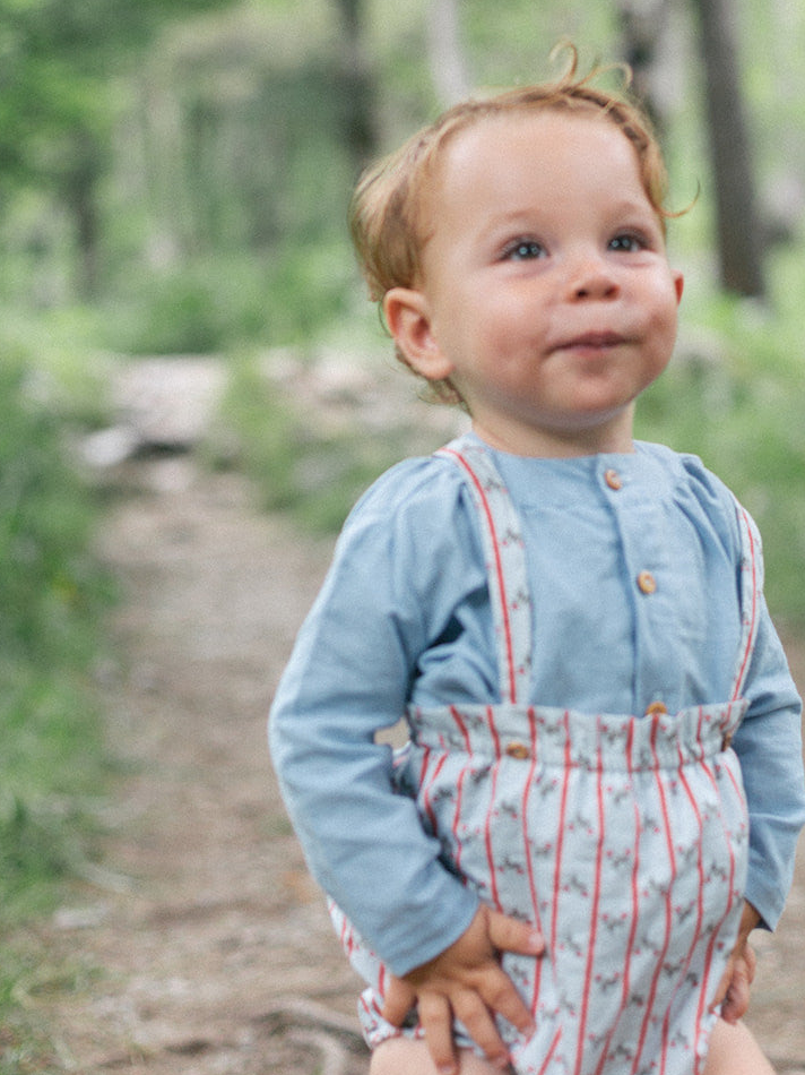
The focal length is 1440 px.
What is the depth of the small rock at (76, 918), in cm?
310.2
